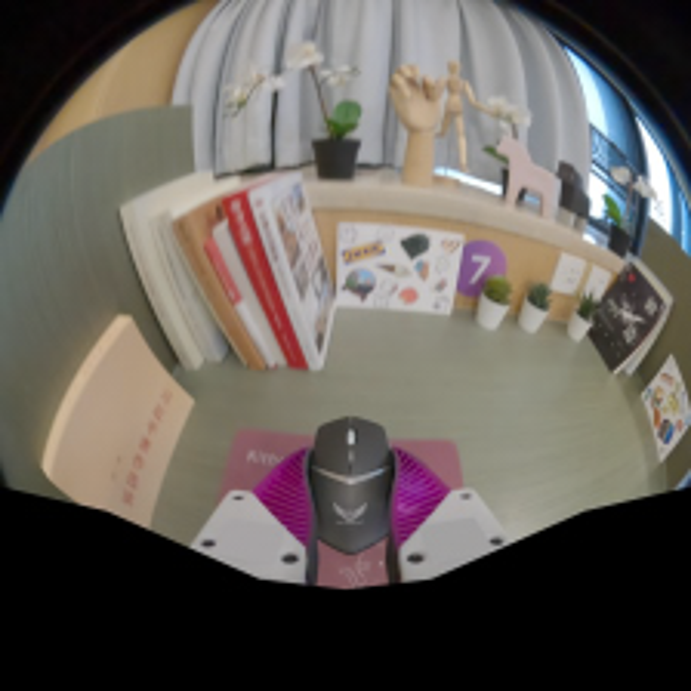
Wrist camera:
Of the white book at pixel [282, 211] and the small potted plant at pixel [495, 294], the white book is taller.
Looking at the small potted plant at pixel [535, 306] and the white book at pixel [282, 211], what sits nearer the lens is the white book.
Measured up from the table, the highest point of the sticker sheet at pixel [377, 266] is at 14 cm.
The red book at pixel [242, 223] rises 23 cm from the table.
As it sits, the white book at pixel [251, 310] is 20 cm tall.
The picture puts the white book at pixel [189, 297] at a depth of 30 cm.
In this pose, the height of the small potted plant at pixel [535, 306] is 9 cm.
